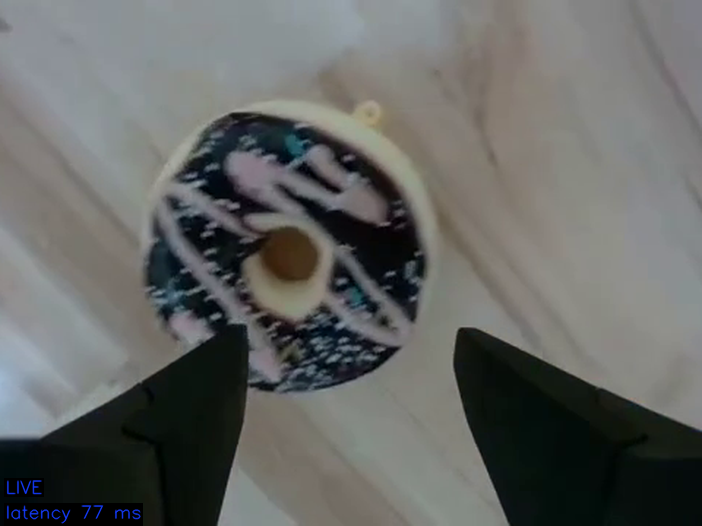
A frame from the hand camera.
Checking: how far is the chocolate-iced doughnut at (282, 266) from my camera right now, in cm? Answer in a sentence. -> It's roughly 12.8 centimetres from the lens.
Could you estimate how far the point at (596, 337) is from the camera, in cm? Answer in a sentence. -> The point at (596, 337) sits about 16.1 centimetres away.
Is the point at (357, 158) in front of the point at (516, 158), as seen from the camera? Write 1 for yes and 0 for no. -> 1
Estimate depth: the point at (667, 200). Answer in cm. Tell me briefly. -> About 14.8 centimetres.
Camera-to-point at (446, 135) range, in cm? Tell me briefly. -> Somewhere near 14.2 centimetres.
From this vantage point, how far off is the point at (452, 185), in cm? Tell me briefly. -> 14.7 centimetres.
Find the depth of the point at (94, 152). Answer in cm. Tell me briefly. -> Estimated at 14.4 centimetres.
